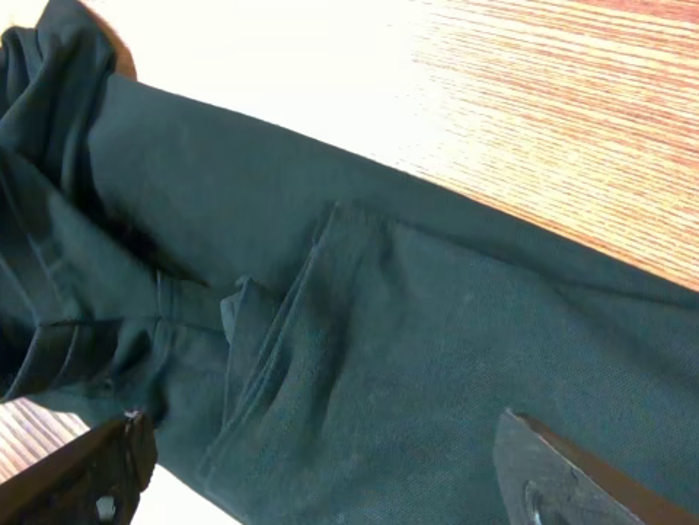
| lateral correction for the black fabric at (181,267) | Left |
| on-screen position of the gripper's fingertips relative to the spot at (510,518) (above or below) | Above |
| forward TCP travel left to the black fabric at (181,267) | 0.157m |
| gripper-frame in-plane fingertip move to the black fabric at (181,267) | Left by 0.078m, down by 0.038m |
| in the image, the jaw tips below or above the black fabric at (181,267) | Below |
